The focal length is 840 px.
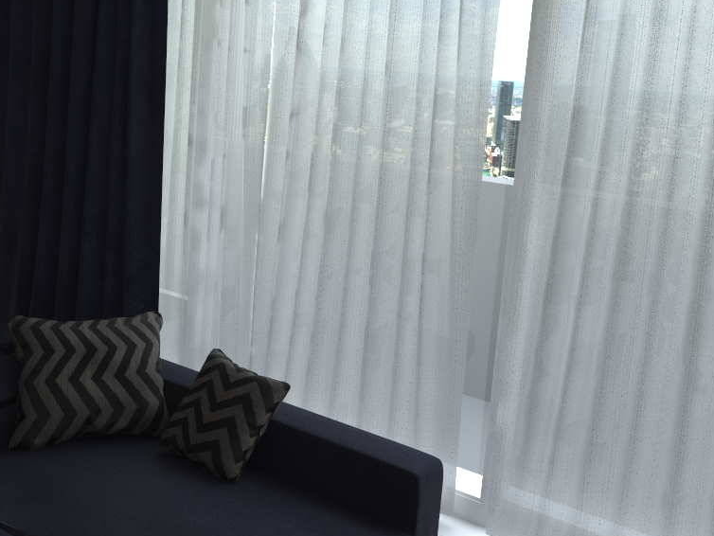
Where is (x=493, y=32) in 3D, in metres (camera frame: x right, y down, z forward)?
(0.52, -0.89, 3.11)

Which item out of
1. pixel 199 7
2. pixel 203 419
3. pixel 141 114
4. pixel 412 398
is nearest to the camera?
pixel 203 419

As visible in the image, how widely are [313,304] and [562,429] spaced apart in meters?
1.25

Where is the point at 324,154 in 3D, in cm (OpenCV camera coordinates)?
(-14, -50, 366)

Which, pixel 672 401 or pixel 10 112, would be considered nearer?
pixel 672 401

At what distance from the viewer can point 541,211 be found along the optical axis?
307cm

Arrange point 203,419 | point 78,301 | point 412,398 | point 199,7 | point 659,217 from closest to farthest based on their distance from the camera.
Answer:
point 659,217
point 203,419
point 412,398
point 199,7
point 78,301

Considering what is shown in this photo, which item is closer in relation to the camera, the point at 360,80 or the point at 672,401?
the point at 672,401

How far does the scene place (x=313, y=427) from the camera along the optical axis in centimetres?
306

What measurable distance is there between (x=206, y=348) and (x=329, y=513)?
1.52 meters

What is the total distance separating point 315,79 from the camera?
364 centimetres

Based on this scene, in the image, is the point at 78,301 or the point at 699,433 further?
the point at 78,301

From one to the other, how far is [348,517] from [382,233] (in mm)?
1153

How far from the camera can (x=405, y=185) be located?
11.4 feet

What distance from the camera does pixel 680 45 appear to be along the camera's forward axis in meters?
2.72

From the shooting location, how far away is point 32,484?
9.42ft

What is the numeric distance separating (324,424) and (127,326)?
35.5 inches

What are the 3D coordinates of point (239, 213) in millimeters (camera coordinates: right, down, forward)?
(-562, -261, 3983)

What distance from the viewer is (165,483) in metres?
2.93

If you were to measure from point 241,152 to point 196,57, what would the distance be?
51cm

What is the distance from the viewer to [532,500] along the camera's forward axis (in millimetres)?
3253

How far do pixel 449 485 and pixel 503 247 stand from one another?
99 centimetres

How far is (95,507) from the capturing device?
2.73m
